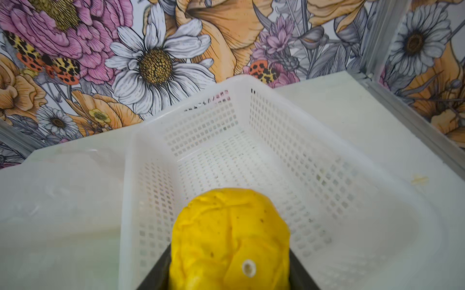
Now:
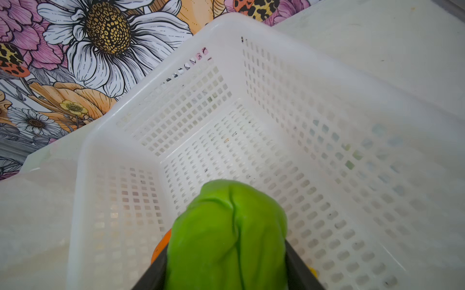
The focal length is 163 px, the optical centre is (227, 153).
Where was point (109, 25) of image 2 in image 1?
[157, 64]
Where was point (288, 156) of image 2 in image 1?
[280, 172]
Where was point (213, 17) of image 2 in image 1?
[233, 75]
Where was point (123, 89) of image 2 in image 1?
[149, 109]
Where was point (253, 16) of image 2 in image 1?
[261, 79]
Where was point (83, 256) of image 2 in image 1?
[138, 208]
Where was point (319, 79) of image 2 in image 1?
[302, 122]
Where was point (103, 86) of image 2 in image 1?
[133, 104]
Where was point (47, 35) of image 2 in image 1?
[108, 61]
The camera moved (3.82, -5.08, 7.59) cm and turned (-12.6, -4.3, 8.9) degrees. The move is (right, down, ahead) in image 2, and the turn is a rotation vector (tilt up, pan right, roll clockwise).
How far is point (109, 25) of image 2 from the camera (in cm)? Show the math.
Match in image 1: (157, 64)
Lens distortion: small, but non-square pixels can throw off triangulation
Estimated depth ≈ 32.9 cm
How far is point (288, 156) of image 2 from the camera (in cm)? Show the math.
Match in image 1: (280, 172)
Lens distortion: small
With the camera's turn undone = (280, 172) rotated by (12.6, 4.3, -8.9) degrees = (294, 126)
Shift in y = 126 − 156 = -30 px
Pixels from centre = 126 − 153 = -27 px
Depth = (focal length × move down − pixels from centre × move ahead) / shift = (163 × (-5.08) − (-27) × 7.59) / (-30) = (-828.04 − (-204.93)) / (-30) = -623.11 / (-30) = 20.8 cm
